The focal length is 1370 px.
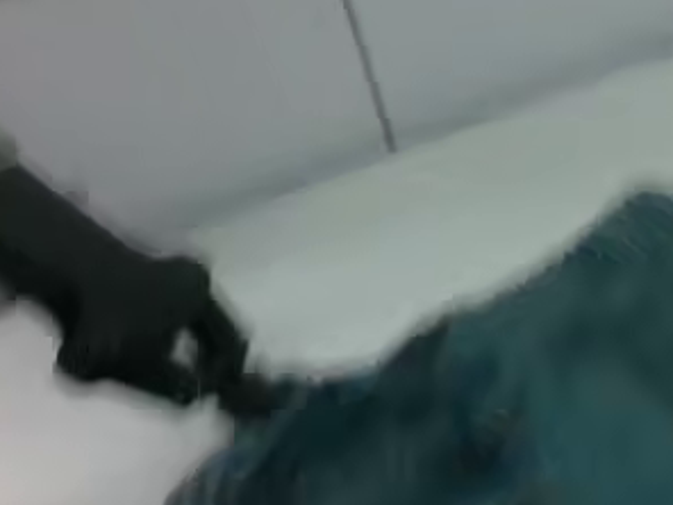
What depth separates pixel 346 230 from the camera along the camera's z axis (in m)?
0.79

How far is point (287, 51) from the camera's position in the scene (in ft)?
2.81

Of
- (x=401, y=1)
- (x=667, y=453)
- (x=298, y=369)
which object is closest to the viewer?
(x=667, y=453)

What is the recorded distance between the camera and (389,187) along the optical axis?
2.745 ft

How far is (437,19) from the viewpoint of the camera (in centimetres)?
87.5

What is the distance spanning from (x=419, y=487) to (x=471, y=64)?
45.0 cm

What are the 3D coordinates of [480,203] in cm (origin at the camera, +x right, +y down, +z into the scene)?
(8.0, -2.7, 76.2)

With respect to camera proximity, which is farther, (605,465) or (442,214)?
(442,214)

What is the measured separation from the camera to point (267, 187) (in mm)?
889

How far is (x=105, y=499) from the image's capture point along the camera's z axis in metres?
0.58

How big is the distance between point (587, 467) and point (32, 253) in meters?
0.22

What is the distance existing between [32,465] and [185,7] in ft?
1.03

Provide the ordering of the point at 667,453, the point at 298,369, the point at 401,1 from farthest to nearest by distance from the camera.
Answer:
the point at 401,1, the point at 298,369, the point at 667,453

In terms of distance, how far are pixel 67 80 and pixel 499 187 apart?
0.863ft

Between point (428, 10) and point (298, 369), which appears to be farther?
point (428, 10)

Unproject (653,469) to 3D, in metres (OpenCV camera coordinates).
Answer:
(0.101, 0.069, 0.433)

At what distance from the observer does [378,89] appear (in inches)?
34.77

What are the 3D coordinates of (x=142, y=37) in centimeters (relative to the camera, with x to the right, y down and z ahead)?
(-11.5, -12.8, 83.2)

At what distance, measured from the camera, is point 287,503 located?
51.5 cm

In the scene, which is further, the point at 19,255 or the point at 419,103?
the point at 419,103

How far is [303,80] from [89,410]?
0.934ft

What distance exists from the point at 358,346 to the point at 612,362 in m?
0.16

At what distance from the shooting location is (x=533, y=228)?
0.70 metres
